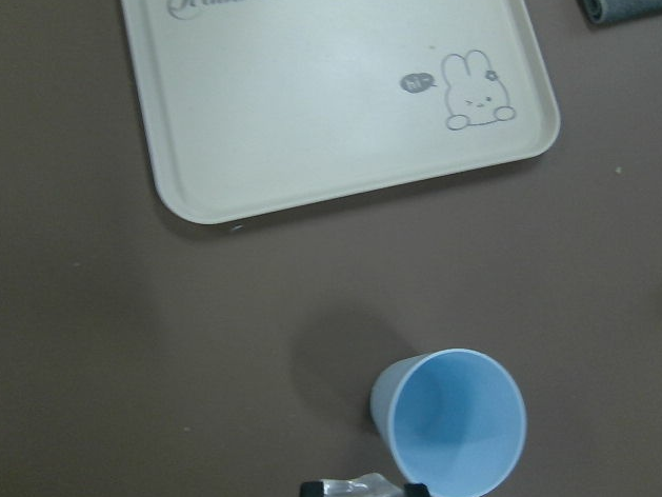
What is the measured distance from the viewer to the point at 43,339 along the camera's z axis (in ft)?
1.00

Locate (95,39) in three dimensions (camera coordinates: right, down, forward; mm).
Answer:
(-166, -147, 344)

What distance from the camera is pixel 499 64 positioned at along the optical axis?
398mm

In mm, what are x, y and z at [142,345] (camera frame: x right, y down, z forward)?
(-121, 63, 315)

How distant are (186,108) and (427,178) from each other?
18.0cm

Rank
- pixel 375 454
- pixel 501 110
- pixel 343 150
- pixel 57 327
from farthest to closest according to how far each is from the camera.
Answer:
pixel 501 110, pixel 343 150, pixel 375 454, pixel 57 327

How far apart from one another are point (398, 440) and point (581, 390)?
14.9 cm

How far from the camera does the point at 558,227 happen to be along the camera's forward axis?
1.257ft

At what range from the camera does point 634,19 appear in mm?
432

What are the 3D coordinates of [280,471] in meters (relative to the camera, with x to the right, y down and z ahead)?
(-0.033, 0.144, 0.317)

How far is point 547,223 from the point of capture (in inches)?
15.04

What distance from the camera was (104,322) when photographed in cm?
31.4

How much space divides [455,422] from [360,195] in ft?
0.55

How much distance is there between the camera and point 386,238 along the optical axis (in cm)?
35.7

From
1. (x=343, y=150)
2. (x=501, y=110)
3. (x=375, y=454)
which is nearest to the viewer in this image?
(x=375, y=454)

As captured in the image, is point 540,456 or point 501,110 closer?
point 540,456

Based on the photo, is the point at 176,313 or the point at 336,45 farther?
the point at 336,45

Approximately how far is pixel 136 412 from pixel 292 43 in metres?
0.28

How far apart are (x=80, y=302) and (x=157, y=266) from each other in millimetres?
52

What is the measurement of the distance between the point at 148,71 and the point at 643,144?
0.40m

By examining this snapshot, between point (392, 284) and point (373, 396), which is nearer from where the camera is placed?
point (373, 396)

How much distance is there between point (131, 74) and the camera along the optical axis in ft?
1.13

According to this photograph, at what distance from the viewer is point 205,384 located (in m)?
0.32
